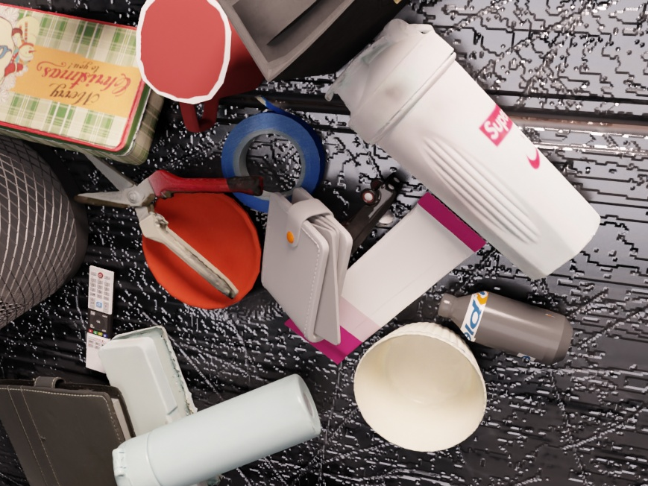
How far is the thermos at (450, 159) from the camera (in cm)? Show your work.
Edge pixels: (363, 50), (572, 258)
Real span across the line of sight ≈ 22.9 cm
Apparent span = √((572 − 363)² + (258 − 50)²) = 295 px
Focal length ≈ 680 px
Distance from the camera = focal length × real span ÷ apparent span = 680 × 22.9 ÷ 295 = 52.8 cm
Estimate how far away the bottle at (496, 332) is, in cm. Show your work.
Edge pixels: (439, 303), (570, 345)
Real span across the line of sight ≈ 11.9 cm
Apparent span = √((570 − 439)² + (345 − 303)²) = 138 px
Distance from the camera = focal length × real span ÷ apparent span = 680 × 11.9 ÷ 138 = 58.6 cm
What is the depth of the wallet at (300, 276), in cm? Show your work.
Edge pixels: (318, 199), (302, 336)
Real span across the line of sight ≈ 11.8 cm
Apparent span = √((318 − 302)² + (336 − 199)²) = 138 px
Distance from the camera = focal length × real span ÷ apparent span = 680 × 11.8 ÷ 138 = 58.1 cm
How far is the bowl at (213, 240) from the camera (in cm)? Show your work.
Edge pixels: (143, 251), (261, 251)
Real span across the line of sight ≈ 11.3 cm
Apparent span = 261 − 143 = 118 px
Distance from the camera = focal length × real span ÷ apparent span = 680 × 11.3 ÷ 118 = 65.1 cm
